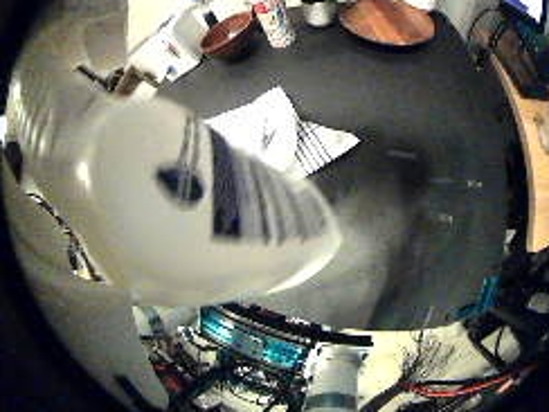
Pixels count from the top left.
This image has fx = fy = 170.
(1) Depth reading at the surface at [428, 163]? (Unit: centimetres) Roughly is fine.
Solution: 21 centimeters
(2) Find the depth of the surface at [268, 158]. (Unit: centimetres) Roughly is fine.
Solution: 29 centimeters
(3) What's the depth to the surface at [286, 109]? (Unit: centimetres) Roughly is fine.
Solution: 24 centimeters
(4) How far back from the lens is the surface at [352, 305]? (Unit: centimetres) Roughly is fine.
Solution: 26 centimeters
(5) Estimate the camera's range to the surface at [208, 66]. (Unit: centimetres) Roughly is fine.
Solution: 44 centimeters
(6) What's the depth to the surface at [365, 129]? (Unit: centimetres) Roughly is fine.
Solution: 25 centimeters
